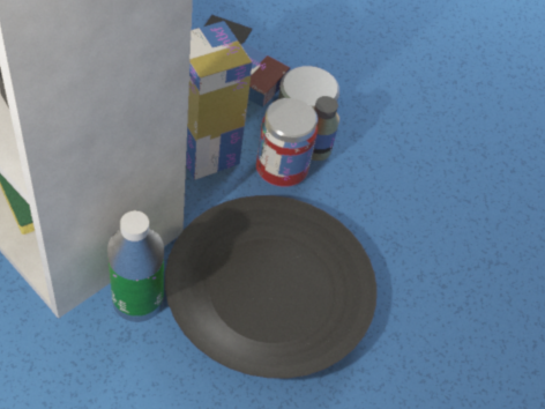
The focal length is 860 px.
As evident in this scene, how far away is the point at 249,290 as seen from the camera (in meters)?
1.059

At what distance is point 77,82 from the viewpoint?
0.754 m

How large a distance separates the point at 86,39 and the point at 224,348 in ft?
1.385

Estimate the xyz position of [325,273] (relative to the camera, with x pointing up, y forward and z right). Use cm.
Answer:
(-8.7, 108.6, 6.6)

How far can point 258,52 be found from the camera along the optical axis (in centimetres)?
127.4

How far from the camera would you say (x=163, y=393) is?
0.970 metres

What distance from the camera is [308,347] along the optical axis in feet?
3.334

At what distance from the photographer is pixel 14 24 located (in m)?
0.654

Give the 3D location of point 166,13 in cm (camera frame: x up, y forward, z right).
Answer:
(17.3, 78.2, -9.6)

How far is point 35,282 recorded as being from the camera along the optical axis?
1.022 m

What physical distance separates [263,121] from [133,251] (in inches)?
11.26

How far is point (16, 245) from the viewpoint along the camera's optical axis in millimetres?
1050
